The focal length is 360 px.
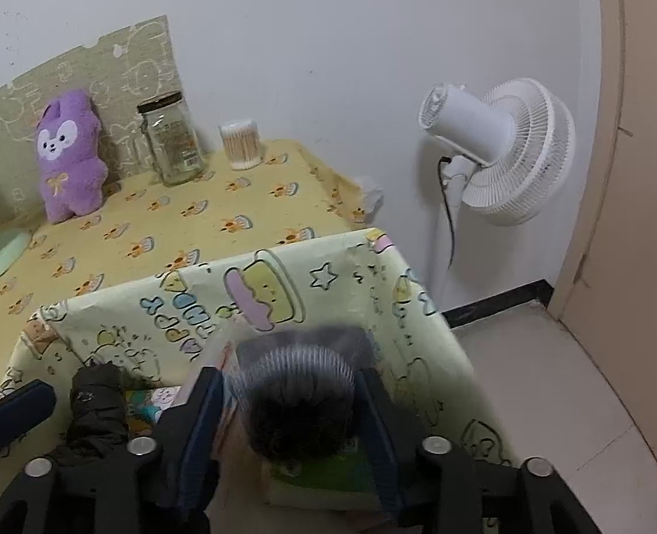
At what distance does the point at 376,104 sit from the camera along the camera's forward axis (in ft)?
2.143

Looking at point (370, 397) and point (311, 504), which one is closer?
point (370, 397)

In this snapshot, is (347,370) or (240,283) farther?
(240,283)

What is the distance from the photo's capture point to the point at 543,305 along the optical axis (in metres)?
1.208

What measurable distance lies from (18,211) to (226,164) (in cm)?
47.4

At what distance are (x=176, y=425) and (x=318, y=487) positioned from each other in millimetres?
65

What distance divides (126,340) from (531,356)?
1.226 metres

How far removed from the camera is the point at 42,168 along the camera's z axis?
1.440 ft

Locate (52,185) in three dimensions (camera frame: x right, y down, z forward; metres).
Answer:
(-0.444, -0.143, 0.445)

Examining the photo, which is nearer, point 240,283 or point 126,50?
point 240,283

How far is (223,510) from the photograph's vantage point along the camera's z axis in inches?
4.36

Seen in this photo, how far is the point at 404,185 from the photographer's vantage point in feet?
2.554

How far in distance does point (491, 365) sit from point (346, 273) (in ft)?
3.501

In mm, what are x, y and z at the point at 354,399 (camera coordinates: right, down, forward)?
(9, 41, 106)

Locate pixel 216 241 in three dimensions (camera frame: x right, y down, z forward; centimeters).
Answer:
(-11.8, -2.8, 36.4)

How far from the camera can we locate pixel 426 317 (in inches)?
5.10

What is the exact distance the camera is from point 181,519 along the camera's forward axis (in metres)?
0.059

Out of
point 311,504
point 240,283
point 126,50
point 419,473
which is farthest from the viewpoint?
point 126,50

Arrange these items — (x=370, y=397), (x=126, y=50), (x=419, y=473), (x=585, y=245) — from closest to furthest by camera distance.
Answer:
(x=419, y=473) < (x=370, y=397) < (x=126, y=50) < (x=585, y=245)

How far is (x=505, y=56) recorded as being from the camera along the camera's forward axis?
2.098 ft

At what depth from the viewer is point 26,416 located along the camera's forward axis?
0.097 metres

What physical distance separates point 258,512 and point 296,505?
16 mm

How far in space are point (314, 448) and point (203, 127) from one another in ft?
2.020
